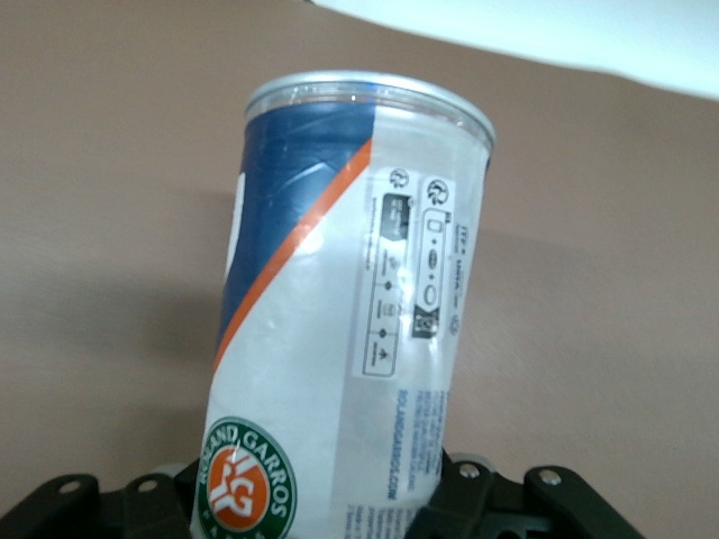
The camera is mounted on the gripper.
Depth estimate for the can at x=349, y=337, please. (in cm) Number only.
9.7
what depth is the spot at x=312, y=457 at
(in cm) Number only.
9.5
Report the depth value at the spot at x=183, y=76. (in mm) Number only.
232
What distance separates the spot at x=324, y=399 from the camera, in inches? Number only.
3.8
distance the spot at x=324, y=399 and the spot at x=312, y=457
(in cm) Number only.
1.3
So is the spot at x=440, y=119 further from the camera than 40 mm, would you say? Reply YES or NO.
YES
